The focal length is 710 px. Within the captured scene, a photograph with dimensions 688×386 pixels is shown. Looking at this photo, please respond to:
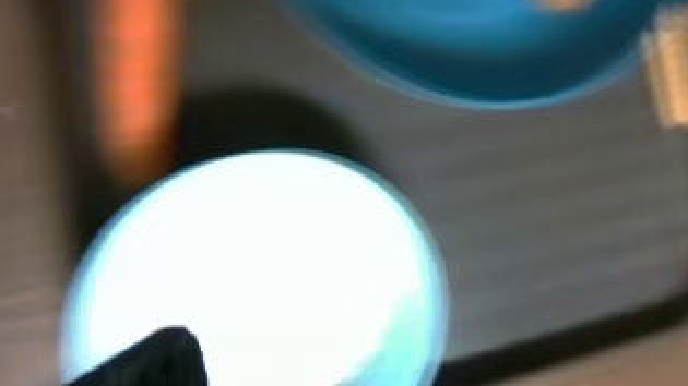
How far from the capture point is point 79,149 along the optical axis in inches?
11.56

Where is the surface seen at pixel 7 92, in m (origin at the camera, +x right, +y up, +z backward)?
(-0.122, 0.039, -0.289)

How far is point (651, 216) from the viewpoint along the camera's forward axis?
338 millimetres

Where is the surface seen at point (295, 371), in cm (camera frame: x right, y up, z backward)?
(-1.7, -7.1, -30.3)

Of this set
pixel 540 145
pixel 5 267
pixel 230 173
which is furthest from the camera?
pixel 540 145

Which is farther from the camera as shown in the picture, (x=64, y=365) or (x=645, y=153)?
(x=645, y=153)

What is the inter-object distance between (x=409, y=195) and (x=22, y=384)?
16.1 cm

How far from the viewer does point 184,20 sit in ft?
0.974

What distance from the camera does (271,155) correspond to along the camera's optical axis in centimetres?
25.7

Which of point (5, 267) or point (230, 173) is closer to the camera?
point (230, 173)

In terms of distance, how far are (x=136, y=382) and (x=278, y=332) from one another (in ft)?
0.722

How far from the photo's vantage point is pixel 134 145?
28.4 cm

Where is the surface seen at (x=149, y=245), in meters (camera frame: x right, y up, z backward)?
(-0.064, -0.017, -0.263)

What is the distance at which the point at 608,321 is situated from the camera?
0.337 m

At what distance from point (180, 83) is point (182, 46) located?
0.015 meters

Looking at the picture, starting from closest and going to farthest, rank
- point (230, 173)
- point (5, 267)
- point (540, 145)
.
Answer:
point (230, 173) < point (5, 267) < point (540, 145)

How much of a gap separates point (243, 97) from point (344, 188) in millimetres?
66

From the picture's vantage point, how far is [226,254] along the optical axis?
28.6 cm

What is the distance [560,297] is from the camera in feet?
1.088

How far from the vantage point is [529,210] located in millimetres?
327

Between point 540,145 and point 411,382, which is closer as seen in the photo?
point 411,382

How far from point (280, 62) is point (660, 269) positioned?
210 mm
